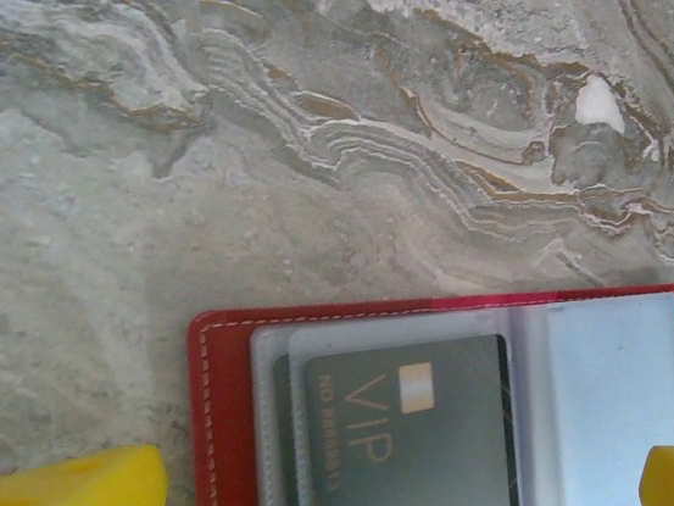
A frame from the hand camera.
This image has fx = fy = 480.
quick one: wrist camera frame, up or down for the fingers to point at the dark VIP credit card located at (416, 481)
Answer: down
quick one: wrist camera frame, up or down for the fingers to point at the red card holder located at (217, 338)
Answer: up
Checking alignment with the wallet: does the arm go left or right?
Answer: right
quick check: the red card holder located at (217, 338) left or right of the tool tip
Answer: left
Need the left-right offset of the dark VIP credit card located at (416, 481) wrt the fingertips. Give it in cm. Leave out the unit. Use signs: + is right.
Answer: +0.3
